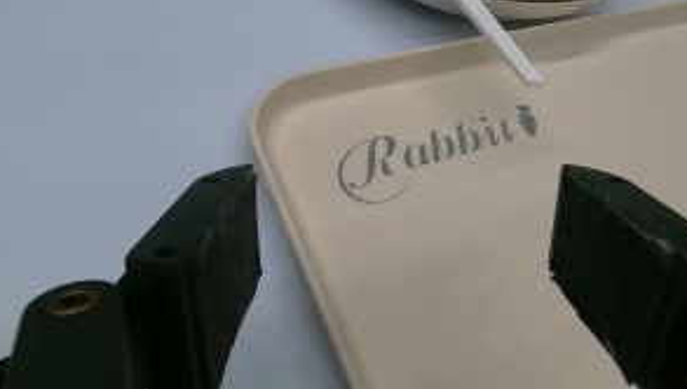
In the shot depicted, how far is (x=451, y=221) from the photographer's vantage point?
0.192 meters

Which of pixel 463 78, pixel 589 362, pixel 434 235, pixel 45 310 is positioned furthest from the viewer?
pixel 463 78

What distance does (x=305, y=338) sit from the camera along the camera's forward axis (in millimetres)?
165

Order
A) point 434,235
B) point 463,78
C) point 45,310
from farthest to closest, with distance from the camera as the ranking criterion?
point 463,78 > point 434,235 > point 45,310

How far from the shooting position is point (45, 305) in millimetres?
72

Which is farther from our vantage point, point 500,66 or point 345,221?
point 500,66

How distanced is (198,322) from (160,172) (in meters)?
0.135

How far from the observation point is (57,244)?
0.175 metres

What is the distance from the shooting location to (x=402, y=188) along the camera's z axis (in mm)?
199

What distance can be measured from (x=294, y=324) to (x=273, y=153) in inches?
2.75

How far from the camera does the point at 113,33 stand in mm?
243

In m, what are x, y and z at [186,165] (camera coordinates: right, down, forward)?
(-0.061, -0.011, 0.202)

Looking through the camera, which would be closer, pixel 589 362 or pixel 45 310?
pixel 45 310

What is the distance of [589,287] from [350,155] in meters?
0.128

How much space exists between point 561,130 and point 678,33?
5.06 inches

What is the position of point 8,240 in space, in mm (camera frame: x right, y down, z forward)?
(-111, 15, 174)

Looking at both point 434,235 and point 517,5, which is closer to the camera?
point 434,235

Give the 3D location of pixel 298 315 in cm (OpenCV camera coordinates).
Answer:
(-1.5, 4.0, 17.0)

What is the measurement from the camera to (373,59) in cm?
22.9

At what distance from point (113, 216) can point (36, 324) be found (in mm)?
124

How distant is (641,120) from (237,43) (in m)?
0.199

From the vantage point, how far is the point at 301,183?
19.6cm

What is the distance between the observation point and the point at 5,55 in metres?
0.227
